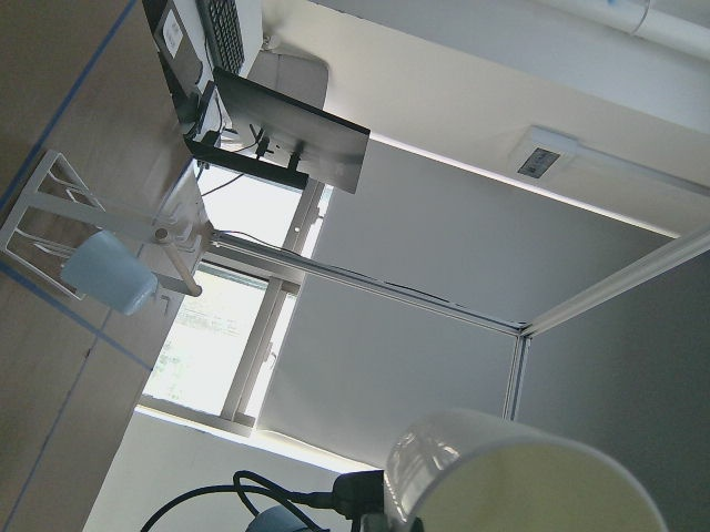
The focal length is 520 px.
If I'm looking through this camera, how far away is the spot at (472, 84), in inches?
About 93.1 in
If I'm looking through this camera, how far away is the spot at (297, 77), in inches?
About 97.4 in
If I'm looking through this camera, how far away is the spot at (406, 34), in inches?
About 86.2 in
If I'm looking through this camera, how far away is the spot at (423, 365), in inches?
About 101.0 in
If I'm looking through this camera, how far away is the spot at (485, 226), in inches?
About 113.3 in
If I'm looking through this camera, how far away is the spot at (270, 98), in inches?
About 38.5 in
